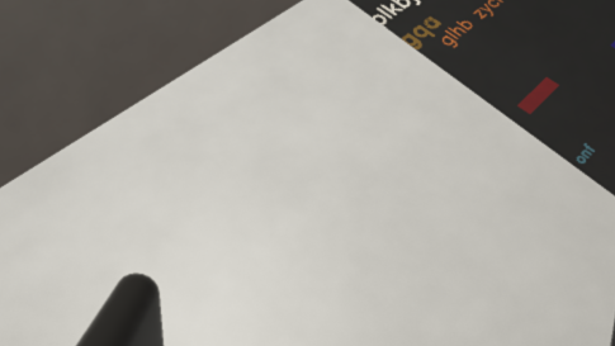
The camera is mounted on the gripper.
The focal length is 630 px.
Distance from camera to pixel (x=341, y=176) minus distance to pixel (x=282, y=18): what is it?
about -3 inches
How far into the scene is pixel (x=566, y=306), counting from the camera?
about 14 inches
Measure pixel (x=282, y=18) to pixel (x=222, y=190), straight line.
about 6 inches
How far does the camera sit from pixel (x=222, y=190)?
about 16 inches
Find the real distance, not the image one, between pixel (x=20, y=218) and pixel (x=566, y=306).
about 13 inches
